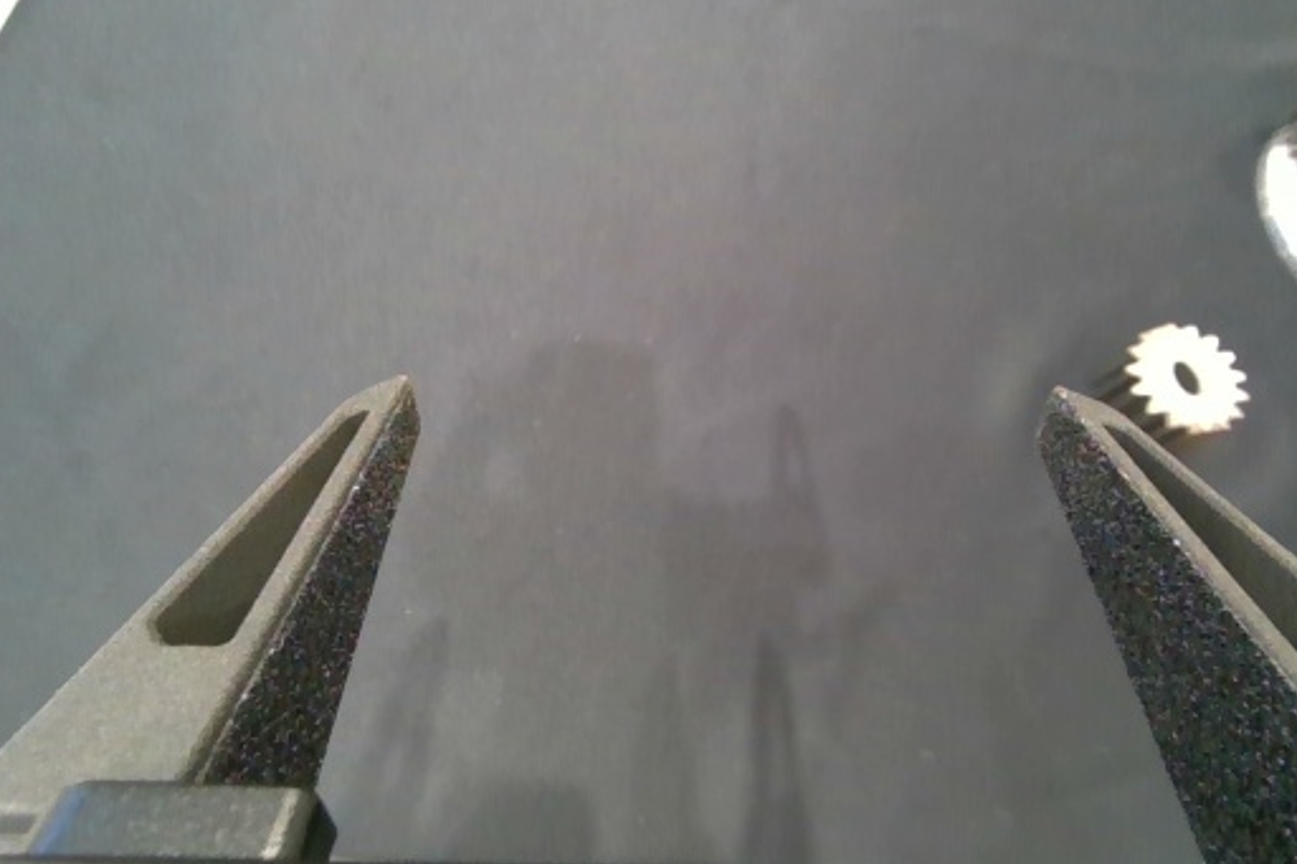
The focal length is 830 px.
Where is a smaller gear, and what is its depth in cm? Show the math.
Position in the image: (1176, 391)
Edges: (1131, 350), (1234, 419)
Size in the image = √((1234 - 1131)² + (419 - 350)²) = 124 px
Actual size ≈ 4.2 cm
Depth = focal length · actual size / size in the image = 830 · 4.2 / 124 = 28.1 cm
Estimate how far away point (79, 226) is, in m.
0.270
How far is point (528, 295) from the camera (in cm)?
28.7
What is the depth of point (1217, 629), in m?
0.083
